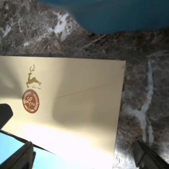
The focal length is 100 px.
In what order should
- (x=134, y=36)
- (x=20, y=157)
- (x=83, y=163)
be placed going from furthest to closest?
(x=83, y=163), (x=134, y=36), (x=20, y=157)

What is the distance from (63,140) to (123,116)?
0.079 meters

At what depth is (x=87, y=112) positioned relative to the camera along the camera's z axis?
0.365 feet

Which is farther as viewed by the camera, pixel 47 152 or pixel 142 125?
pixel 47 152

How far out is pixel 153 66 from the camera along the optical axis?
3.48 inches

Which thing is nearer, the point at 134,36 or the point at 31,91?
the point at 134,36

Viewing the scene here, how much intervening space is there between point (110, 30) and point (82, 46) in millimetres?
31

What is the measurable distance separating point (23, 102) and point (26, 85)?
0.024 m

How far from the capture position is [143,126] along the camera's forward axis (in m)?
0.093

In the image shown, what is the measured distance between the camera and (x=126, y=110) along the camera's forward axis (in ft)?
0.320

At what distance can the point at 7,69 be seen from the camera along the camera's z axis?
151mm

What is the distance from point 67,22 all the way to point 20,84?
0.334ft

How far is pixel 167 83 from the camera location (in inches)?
3.37

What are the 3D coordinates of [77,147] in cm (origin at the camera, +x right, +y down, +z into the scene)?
(-0.8, 6.9, 11.8)

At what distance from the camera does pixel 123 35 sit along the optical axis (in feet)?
0.312

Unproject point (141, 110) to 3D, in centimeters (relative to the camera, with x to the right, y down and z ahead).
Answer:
(5.2, 2.2, 9.3)

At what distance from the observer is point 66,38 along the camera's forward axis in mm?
115
